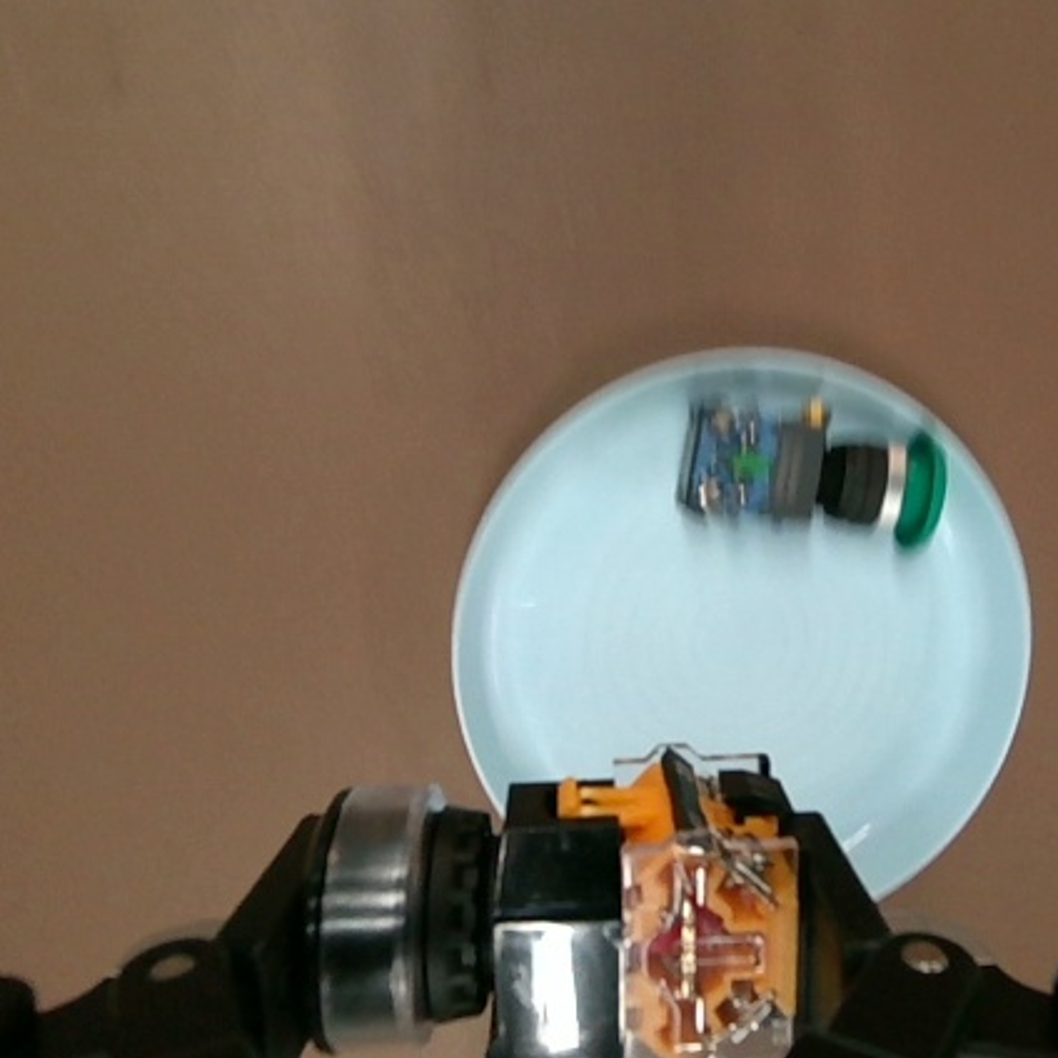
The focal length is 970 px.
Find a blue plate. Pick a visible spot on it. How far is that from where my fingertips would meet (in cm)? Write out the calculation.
Where the fingertips would meet: at (568, 850), depth ≈ 16.4 cm
Blue plate: at (625, 622), depth ≈ 31.6 cm
Forward = object depth − fingertip depth = 31.6 − 16.4 = 15.2 cm
Right of the fingertips ≈ 0.9 cm
Down from the fingertips ≈ -1.7 cm
Distance = √(forward² + right² + down²) = √(15.2² + 0.9² + (-1.7)²) = 15.3 cm
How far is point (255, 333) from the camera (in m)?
0.302
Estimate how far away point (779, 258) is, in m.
0.317
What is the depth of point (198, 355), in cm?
30.1
